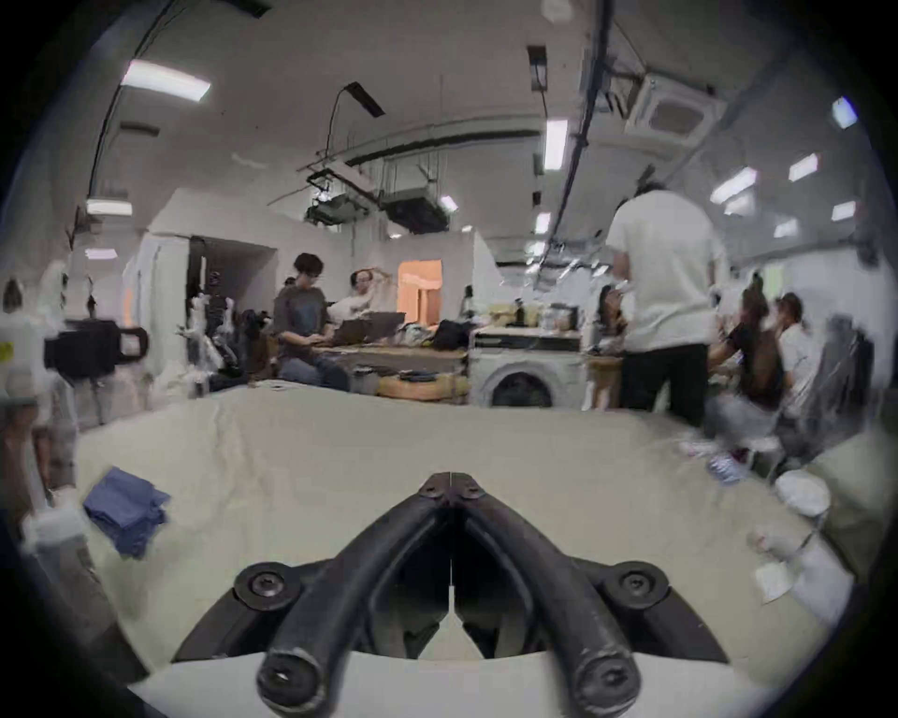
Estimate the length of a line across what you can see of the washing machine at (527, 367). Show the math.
Physical size ≈ 63.1 cm
Edge pixels: (468, 365), (586, 369)
Apparent size = sqrt((586 - 468)^2 + (369 - 365)^2) = 118 px
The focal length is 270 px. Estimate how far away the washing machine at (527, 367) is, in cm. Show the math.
Distance = focal length * physical size / apparent size = 270 * 63.1 / 118 = 144.4 cm
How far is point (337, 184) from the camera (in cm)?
472.3
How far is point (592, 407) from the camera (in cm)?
129.3
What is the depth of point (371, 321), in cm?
173.6
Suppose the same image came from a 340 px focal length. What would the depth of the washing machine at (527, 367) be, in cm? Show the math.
Distance = focal length * physical size / apparent size = 340 * 63.1 / 118 = 181.8 cm
